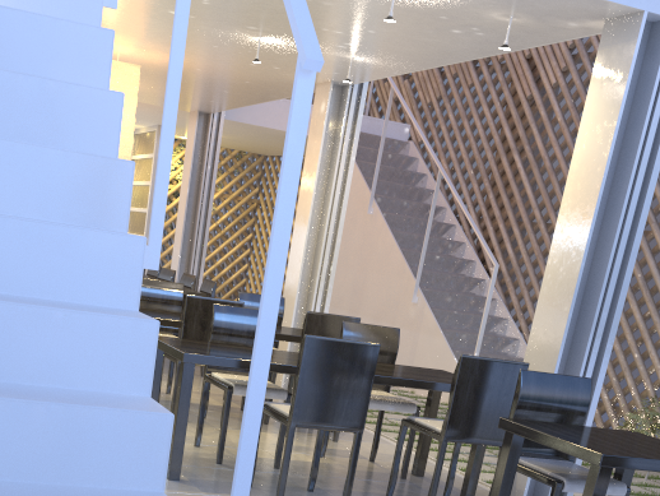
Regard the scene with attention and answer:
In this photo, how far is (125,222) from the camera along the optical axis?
4.93 ft

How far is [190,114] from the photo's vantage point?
21.0 feet

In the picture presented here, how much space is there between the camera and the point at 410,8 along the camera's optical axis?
3.19m

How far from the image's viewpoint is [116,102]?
63.2 inches

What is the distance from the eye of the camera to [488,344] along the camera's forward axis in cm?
561

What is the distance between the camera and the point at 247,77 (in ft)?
15.8

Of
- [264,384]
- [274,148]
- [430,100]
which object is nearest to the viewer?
[264,384]

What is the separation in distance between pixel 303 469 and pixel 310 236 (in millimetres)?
1759

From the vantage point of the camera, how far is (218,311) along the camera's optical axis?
10.2 ft

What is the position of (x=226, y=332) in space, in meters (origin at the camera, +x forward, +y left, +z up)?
(3.11, 0.29, -0.23)

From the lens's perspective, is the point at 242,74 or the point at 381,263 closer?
the point at 242,74

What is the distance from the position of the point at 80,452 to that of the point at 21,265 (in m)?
0.29

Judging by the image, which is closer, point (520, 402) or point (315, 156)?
point (520, 402)

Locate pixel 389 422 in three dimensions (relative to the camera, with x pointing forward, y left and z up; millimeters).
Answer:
(4299, -248, -679)

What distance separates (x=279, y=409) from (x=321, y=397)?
143mm

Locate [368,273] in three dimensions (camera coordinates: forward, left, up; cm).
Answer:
(607, -21, -15)

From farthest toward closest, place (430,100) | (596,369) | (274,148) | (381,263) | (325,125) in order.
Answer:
(274,148) > (430,100) > (381,263) > (325,125) > (596,369)

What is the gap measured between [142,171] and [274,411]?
17.7ft

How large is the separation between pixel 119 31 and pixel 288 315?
1250 millimetres

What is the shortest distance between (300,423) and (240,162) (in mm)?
6198

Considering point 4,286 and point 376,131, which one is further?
point 376,131

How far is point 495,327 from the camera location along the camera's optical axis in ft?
19.0

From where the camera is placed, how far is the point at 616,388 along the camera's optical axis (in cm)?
510
